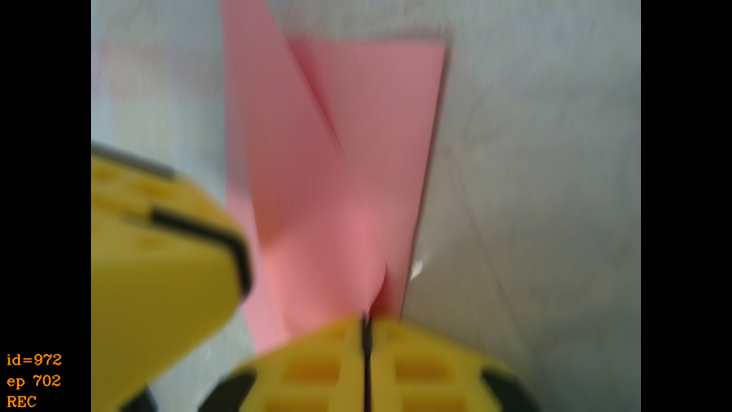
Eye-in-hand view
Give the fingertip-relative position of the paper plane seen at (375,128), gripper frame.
Roughly 2 mm right, 53 mm up and 13 mm forward.
